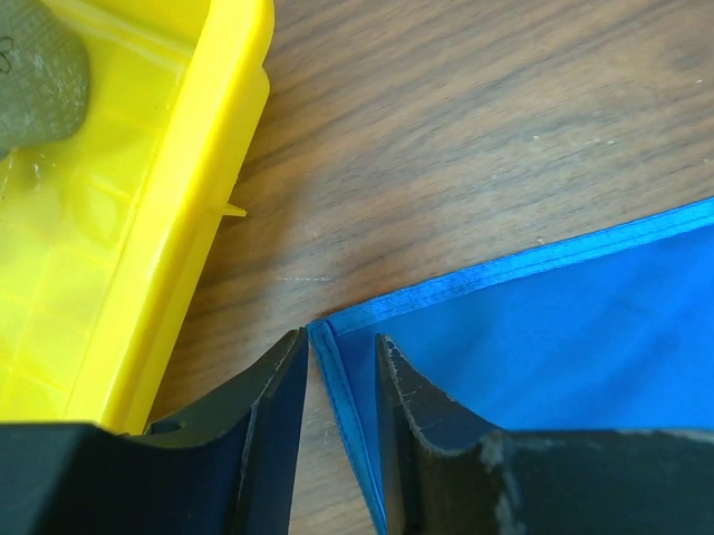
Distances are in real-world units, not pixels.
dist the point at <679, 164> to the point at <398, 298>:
0.11 metres
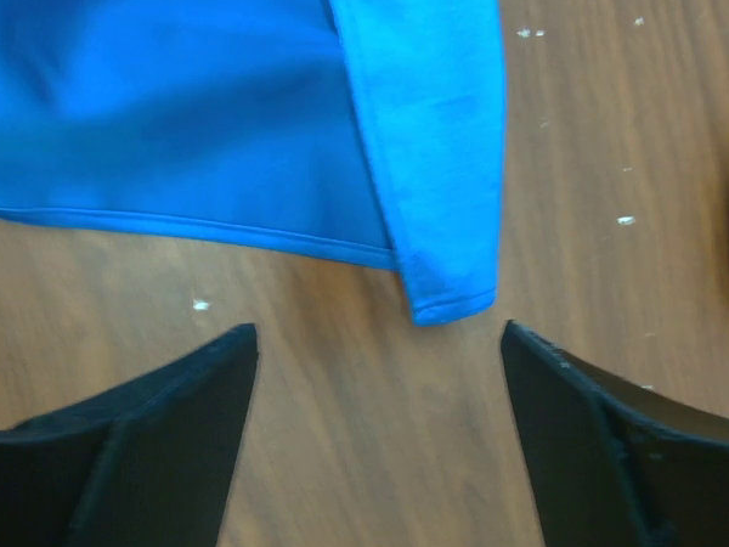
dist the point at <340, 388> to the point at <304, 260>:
0.06 metres
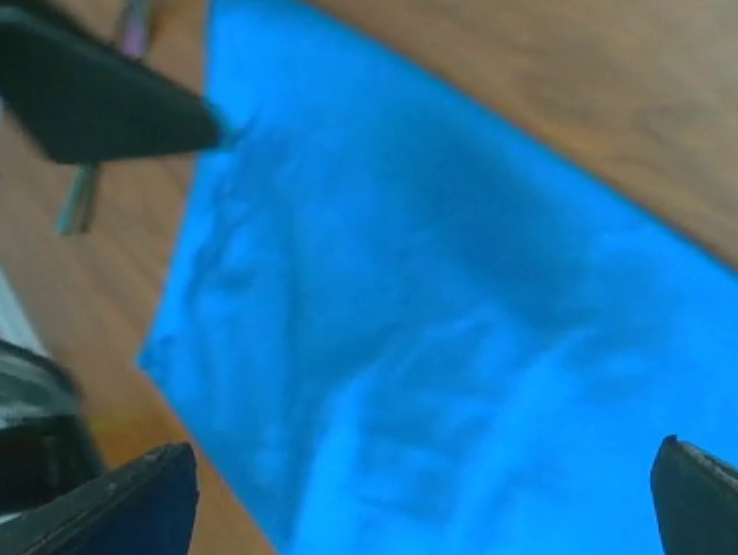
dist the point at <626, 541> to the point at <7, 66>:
0.24 metres
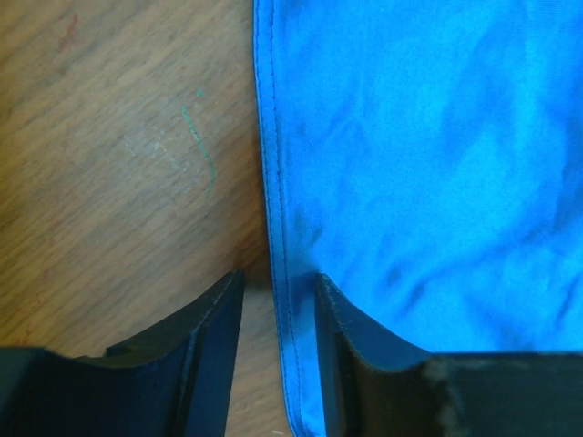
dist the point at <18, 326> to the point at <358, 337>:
0.15 metres
